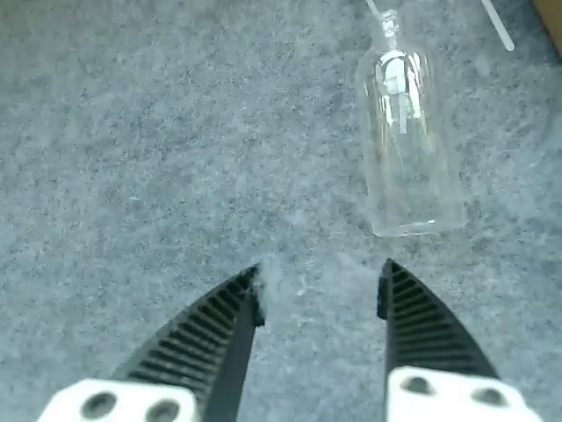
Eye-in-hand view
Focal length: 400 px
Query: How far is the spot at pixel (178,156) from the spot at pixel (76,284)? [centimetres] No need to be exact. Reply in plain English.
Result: That's roughly 12 centimeters.
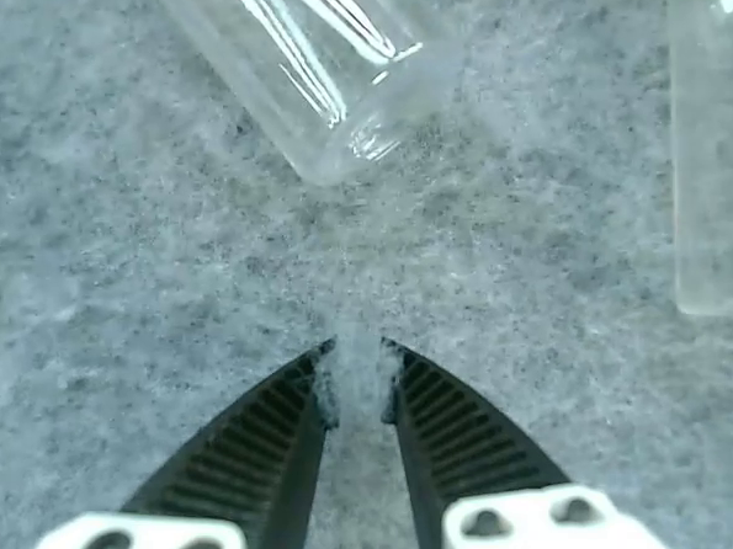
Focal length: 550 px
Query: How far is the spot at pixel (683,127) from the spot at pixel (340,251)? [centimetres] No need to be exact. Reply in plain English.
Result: That's roughly 9 centimeters.
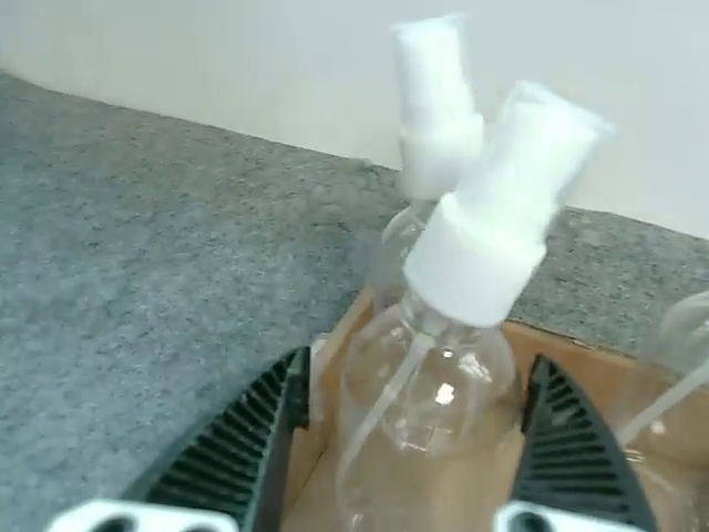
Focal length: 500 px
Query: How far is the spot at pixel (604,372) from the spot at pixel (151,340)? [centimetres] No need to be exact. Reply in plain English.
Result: That's roughly 20 centimeters.
